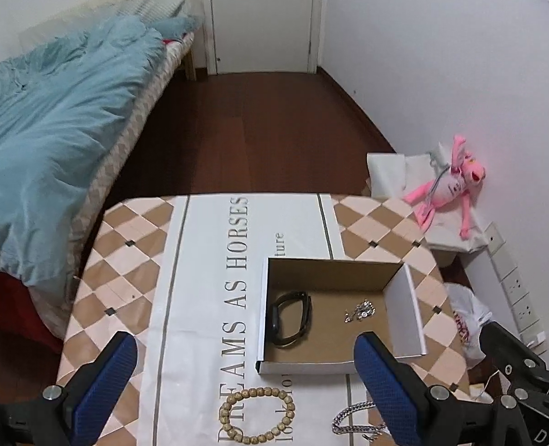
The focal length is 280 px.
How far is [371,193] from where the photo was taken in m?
0.971

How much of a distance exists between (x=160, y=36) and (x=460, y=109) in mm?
1346

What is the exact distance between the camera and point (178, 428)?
0.758ft

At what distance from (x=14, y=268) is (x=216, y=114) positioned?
1511mm

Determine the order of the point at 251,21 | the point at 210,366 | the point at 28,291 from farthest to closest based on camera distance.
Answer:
the point at 251,21 → the point at 28,291 → the point at 210,366

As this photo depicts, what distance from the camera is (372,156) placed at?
39.98 inches

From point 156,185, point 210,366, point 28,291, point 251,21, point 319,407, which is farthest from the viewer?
point 251,21

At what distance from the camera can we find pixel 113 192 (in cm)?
110.3

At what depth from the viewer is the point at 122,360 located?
0.085 metres

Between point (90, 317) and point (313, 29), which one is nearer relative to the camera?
point (90, 317)

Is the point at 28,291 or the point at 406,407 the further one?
the point at 28,291

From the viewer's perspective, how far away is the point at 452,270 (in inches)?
33.84

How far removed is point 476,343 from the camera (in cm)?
58.5

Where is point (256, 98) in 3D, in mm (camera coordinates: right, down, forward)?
(-101, -857, 1781)

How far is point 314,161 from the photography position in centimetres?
132.4

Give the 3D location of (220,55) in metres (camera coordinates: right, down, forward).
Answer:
(-0.398, -1.403, 1.998)

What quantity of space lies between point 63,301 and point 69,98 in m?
0.534

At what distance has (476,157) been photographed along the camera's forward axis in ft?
2.438

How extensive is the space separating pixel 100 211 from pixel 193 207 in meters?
0.243

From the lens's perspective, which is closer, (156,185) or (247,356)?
(247,356)

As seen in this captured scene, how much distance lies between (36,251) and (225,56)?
2235 mm

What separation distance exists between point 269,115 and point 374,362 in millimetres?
1669

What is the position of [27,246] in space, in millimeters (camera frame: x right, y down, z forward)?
(-354, 23, 286)
